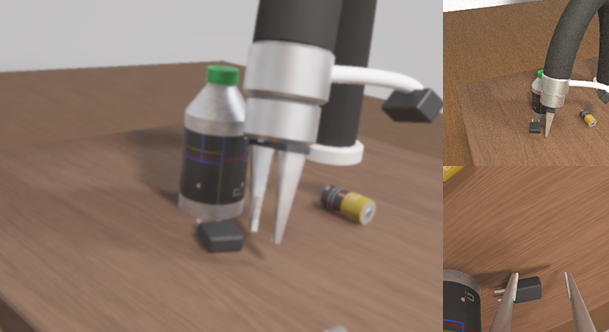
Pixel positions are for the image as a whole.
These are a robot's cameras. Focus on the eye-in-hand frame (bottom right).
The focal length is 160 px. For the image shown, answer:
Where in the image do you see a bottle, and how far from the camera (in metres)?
(450, 329), 0.113 metres

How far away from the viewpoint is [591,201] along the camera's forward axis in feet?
0.430

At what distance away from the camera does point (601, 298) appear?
0.890 feet

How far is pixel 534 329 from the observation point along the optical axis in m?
0.306

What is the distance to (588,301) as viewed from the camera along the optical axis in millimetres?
264

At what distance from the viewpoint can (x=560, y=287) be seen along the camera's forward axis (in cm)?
21.3

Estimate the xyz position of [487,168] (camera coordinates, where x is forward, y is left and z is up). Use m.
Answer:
(0.101, 0.027, 0.054)

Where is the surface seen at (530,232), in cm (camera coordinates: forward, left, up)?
(14.4, -0.4, 1.4)

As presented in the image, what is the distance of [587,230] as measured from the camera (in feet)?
0.502

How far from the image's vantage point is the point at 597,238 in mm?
162

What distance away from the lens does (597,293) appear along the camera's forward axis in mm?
251

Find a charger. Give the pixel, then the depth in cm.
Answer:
[526,290], 17.6 cm
